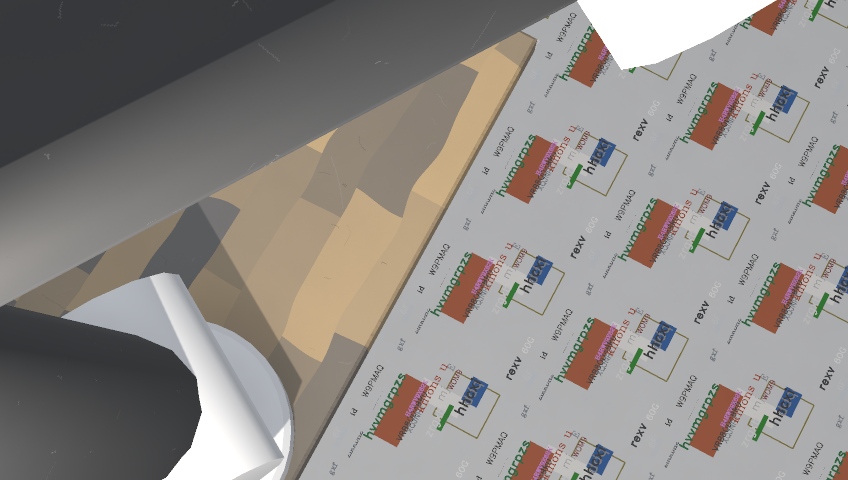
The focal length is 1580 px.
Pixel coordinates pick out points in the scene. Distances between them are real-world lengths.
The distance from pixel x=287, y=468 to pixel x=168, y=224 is 17.4 cm.
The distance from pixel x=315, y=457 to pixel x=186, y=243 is 93.4 cm.
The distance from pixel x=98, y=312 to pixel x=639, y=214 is 124.4 cm.
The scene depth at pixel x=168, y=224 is 100.5 cm.
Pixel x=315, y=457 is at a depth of 189.9 cm.
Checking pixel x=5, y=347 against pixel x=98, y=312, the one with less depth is pixel x=5, y=347.
